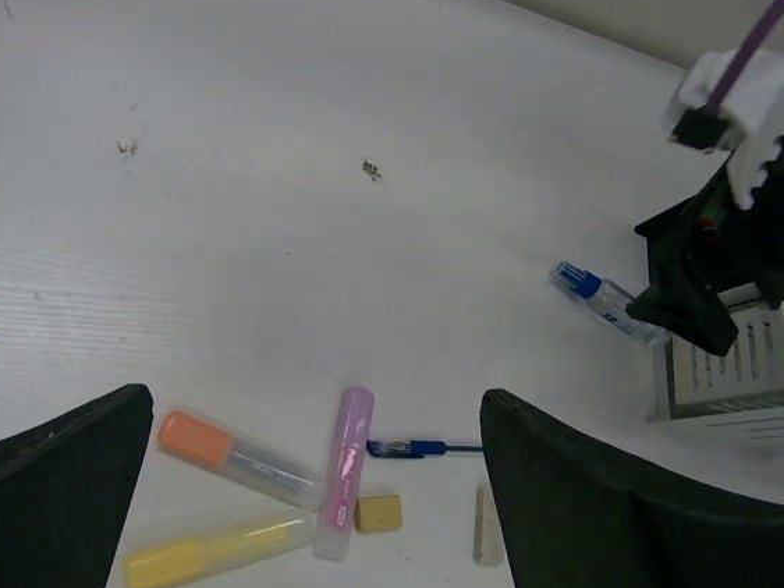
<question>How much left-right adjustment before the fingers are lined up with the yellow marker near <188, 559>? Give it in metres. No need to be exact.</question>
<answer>0.08 m left</answer>
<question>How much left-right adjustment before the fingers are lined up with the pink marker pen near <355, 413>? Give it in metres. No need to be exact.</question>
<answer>0.02 m right</answer>
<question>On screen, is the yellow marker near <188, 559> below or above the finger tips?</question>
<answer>below</answer>
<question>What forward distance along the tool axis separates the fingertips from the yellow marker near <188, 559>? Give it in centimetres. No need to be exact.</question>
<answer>2 cm</answer>
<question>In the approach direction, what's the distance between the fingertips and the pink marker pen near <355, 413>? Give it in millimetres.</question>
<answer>126 mm</answer>
